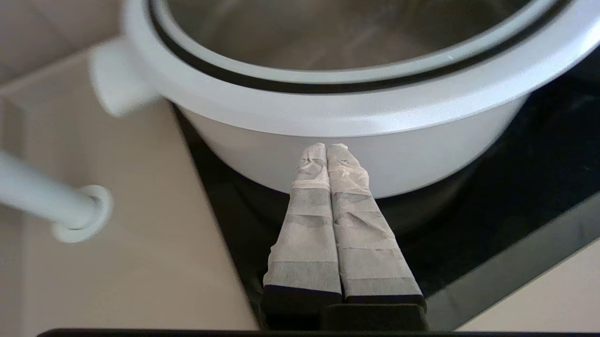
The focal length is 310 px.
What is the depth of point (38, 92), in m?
0.36
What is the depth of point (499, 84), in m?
0.14
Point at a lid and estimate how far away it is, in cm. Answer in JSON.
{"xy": [301, 41], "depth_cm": 35.0}
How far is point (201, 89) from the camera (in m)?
0.17
